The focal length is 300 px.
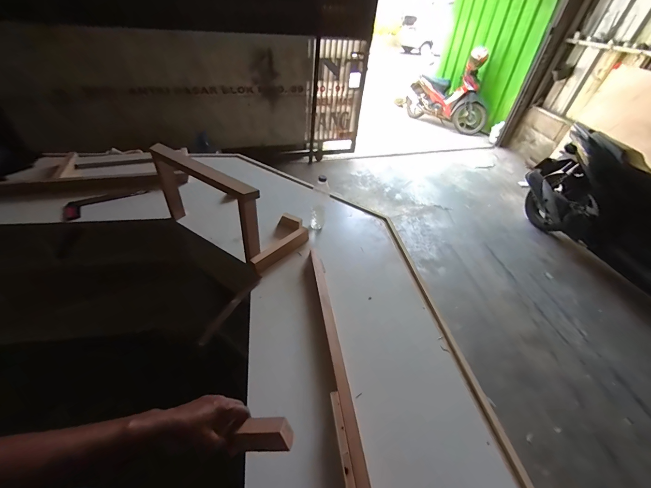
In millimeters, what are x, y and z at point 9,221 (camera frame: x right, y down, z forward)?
(-1222, -87, 1154)

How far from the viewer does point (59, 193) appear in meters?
1.25

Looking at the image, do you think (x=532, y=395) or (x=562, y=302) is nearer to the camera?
(x=532, y=395)

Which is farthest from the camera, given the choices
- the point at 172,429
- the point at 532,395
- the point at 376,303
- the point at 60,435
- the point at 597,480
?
the point at 532,395

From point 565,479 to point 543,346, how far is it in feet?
2.46

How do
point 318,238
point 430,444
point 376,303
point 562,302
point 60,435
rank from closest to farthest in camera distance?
point 60,435
point 430,444
point 376,303
point 318,238
point 562,302

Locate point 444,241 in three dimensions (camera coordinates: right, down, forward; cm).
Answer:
(100.9, -2.3, 252.4)

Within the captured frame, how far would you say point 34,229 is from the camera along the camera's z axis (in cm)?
119.1

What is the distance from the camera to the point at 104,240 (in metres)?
1.32

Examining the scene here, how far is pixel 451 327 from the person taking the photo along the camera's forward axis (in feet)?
6.61

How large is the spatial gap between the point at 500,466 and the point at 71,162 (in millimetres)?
2002

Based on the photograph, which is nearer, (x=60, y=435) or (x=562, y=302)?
(x=60, y=435)

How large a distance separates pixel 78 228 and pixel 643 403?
2866 mm

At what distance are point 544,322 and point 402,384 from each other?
165.2cm

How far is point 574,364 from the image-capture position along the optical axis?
168.5 centimetres

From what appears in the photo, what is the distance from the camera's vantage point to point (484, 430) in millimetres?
688

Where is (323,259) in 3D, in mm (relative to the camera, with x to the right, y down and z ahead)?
(-8, 57, 1121)

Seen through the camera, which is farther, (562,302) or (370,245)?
(562,302)

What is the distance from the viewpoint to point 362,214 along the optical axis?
131.3cm

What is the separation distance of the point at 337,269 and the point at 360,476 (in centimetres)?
62.2

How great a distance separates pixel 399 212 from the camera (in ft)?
9.30

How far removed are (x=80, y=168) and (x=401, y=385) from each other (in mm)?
1732

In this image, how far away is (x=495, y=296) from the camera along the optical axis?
6.981 feet
